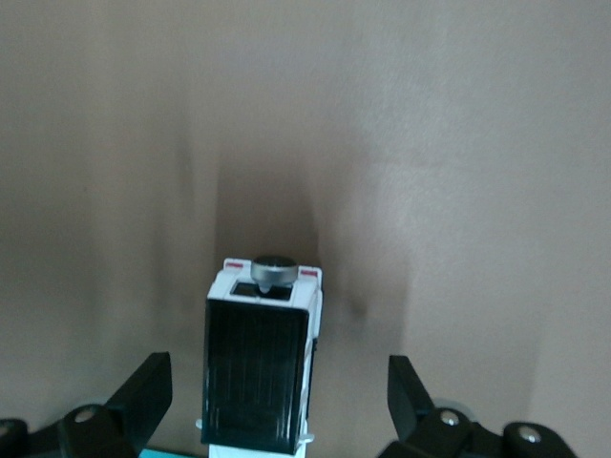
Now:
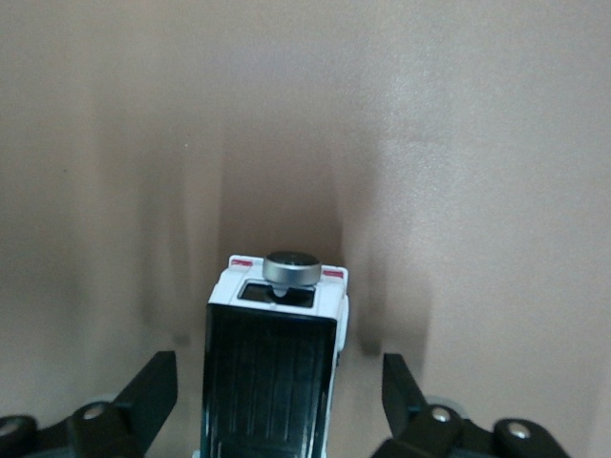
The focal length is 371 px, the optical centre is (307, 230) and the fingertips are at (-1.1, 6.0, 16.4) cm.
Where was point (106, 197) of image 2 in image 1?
[119, 203]
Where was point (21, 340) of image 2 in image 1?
[48, 332]
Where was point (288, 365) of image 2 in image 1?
[270, 346]
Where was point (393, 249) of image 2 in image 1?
[363, 247]
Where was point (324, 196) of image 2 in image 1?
[303, 208]
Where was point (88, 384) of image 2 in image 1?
[106, 368]
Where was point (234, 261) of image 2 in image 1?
[228, 264]
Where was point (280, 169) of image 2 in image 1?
[266, 185]
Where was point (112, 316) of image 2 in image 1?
[126, 308]
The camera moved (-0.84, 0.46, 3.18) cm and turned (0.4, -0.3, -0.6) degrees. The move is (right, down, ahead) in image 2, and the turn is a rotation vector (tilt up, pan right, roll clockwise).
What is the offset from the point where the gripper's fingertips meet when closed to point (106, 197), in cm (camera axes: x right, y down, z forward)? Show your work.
In image 1: (119, 203)
Lens distortion: small
With the camera's turn undone = (119, 203) rotated by (-0.4, 0.3, 0.6) degrees = (122, 204)
Parallax in x = 122 − 106 = 16 px
Pixels from centre = 122 − 307 = -185 px
Depth = (focal length × move right − pixels from centre × move ahead) / parallax = (371 × (-0.84) − (-185) × 3.18) / 16 = (-311.64 − (-588.3)) / 16 = 276.66 / 16 = 17.3 cm
Right of the camera = (x − centre x) × depth / focal length = (106 − 307) × 17.3 / 371 = -9.4 cm
Down from the camera = (y − centre y) × depth / focal length = (197 − 230) × 17.3 / 371 = -1.5 cm
Offset = (right, down, depth) − fingertips = (-9.4, -1.5, 17.3) − (-1.1, 6.0, 16.4) = (-8.3, -7.5, 0.9) cm
Would the fingertips close on that exact spot? no
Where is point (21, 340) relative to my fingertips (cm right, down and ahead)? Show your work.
In image 1: (48, 332)
Lens distortion: small
With the camera's turn undone = (48, 332) rotated by (-0.4, 0.3, 0.6) degrees = (49, 332)
Parallax in x = 49 − 21 = 28 px
Pixels from centre = 49 − 307 = -258 px
Depth = (focal length × move right − pixels from centre × move ahead) / parallax = (371 × (-0.84) − (-258) × 3.18) / 28 = (-311.64 − (-820.44)) / 28 = 508.8 / 28 = 18.2 cm
Right of the camera ≈ -14.3 cm
Down from the camera ≈ 5.4 cm
Offset = (right, down, depth) − fingertips = (-14.3, 5.4, 18.2) − (-1.1, 6.0, 16.4) = (-13.2, -0.6, 1.8) cm
Would the fingertips close on that exact spot? no
